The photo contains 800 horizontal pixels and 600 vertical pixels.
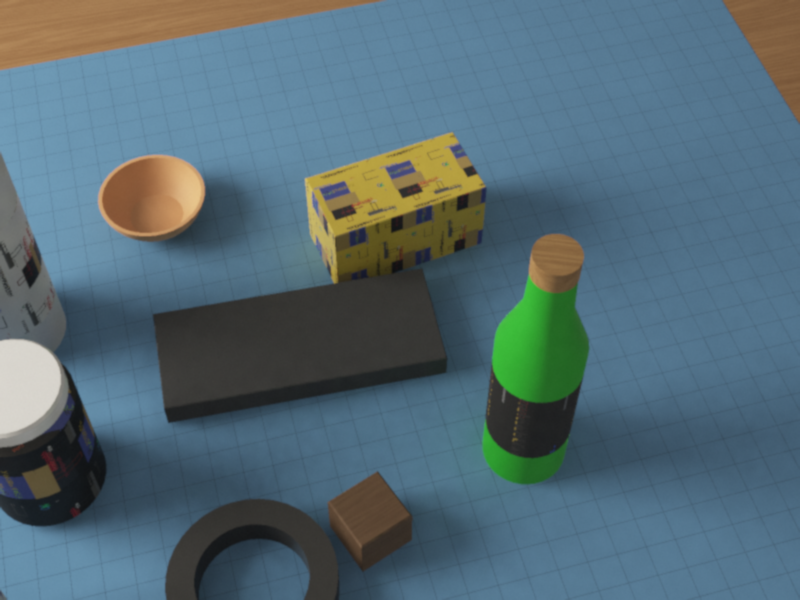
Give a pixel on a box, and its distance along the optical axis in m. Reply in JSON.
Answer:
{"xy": [297, 345], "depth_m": 0.911}

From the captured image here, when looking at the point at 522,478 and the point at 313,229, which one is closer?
the point at 522,478

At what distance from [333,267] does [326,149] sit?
0.147 metres

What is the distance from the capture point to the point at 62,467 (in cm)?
79.7

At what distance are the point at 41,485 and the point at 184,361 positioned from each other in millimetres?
150

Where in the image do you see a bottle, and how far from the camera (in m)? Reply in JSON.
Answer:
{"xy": [537, 368], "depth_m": 0.751}

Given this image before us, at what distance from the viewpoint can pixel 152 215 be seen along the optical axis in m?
1.006

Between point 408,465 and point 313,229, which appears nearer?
point 408,465

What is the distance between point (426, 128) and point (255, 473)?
1.179ft

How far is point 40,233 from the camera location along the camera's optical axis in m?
1.000

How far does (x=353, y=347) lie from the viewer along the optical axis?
0.910 m

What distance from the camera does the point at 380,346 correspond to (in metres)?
0.911

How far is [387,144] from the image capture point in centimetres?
105.7

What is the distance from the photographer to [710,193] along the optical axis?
1.026 m

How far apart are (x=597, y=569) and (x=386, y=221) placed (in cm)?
29.6

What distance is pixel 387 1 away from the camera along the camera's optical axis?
1163 mm

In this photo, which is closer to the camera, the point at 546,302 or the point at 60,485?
the point at 546,302

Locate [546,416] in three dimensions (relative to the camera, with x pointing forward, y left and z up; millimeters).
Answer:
(791, -95, -76)

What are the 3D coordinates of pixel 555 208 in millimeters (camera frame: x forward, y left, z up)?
(1016, -130, 76)
